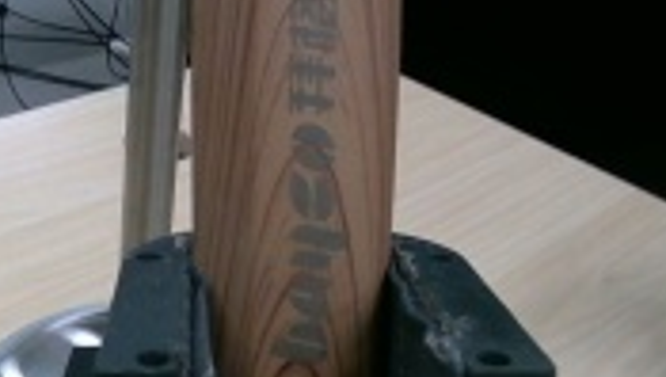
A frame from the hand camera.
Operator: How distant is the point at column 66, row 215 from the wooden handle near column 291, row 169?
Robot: 41 centimeters
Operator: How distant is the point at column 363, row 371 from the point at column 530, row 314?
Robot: 40 centimeters
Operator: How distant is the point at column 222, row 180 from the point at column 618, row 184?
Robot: 60 centimeters
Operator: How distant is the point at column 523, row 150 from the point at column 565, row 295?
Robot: 19 centimeters
